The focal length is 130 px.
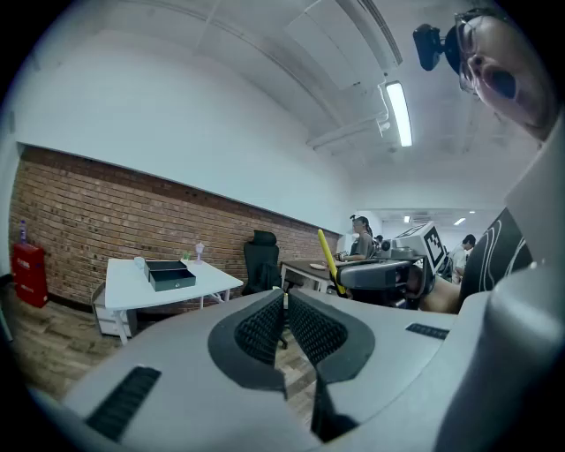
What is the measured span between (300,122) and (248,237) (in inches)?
80.60

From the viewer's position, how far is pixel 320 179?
2.337m

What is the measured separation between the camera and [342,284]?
0.462 ft

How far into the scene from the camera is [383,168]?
2712 mm

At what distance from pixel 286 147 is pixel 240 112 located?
765 mm

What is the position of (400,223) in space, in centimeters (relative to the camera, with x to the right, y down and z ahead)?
(317.8, -4.2, 292.7)

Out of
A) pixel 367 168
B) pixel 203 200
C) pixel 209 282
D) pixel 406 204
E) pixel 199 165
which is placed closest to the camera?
pixel 209 282

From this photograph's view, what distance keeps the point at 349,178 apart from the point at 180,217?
3729 mm

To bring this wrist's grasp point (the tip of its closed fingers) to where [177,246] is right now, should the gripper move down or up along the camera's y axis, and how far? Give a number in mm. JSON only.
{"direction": "down", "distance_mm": 148}

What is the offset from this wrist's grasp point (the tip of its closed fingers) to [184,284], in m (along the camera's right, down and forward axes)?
(-0.528, 0.262, 0.469)

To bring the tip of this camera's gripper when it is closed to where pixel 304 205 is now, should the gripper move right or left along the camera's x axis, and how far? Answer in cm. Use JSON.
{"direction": "right", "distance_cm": 31.8}

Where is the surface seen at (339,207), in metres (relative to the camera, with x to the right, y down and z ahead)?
(1.288, -0.420, 2.895)

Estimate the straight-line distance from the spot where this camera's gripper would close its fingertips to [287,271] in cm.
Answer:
192.3

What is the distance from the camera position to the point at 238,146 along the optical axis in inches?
50.12

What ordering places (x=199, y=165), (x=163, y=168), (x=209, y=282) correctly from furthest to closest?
1. (x=199, y=165)
2. (x=163, y=168)
3. (x=209, y=282)

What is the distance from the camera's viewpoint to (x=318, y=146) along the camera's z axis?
6.885 feet

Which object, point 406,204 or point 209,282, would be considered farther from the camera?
point 406,204

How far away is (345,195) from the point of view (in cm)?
314.0

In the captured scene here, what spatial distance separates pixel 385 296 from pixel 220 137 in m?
1.590

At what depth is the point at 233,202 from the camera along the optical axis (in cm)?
141.4

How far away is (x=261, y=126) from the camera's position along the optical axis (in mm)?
1436

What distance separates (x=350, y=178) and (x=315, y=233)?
205.8cm

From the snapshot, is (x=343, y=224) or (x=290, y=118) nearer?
(x=290, y=118)

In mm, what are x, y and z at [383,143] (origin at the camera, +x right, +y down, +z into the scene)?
(1990, -1626, 2020)

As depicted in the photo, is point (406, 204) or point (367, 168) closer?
point (406, 204)

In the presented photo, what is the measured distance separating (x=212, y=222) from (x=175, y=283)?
0.834m

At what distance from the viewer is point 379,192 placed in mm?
2779
